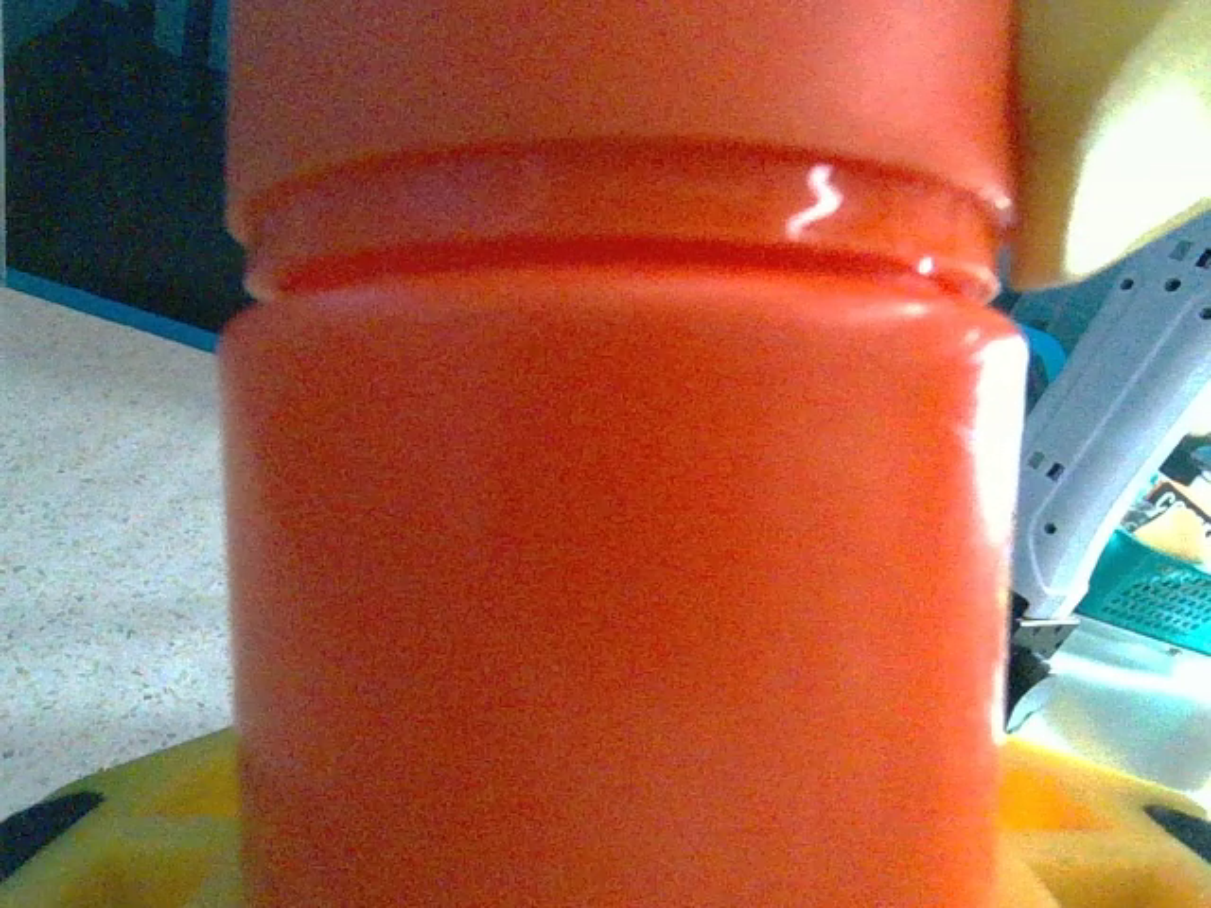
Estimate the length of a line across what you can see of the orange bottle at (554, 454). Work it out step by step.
Physical size ≈ 5.6 cm
Edge pixels: (228, 454), (1015, 454)
Apparent size = 1015 − 228 = 787 px
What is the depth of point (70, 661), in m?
0.329
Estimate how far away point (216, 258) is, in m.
0.649
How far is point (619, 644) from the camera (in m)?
0.045
